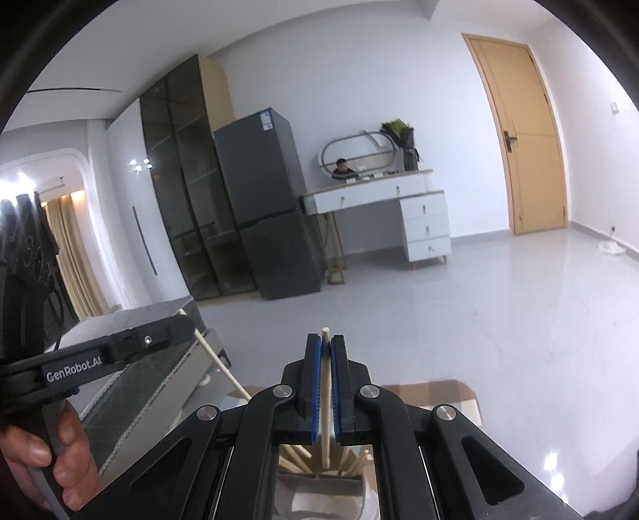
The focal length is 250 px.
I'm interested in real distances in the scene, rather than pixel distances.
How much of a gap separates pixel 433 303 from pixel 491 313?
14.26 inches

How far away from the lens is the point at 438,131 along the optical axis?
1.67 metres

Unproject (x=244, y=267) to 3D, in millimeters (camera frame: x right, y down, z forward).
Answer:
(-666, -84, 1933)

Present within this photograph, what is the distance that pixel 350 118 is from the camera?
5.690 feet

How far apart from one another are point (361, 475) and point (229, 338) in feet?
4.87

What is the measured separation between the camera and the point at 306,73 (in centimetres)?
160.4

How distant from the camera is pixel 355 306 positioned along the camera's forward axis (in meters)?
1.52

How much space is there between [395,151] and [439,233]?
771 mm

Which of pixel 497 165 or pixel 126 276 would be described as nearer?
pixel 497 165

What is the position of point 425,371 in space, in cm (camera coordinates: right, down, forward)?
(40.3, 37.9, 89.2)

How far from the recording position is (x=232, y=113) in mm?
1790

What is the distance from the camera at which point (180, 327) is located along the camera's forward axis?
144mm

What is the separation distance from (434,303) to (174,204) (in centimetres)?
214.5

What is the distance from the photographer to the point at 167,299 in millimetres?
2194

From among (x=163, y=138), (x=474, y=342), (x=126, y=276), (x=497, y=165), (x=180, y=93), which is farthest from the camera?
(x=126, y=276)

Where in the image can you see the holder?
(320, 492)

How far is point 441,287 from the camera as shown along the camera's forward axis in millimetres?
1460

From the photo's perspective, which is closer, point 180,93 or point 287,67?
point 180,93
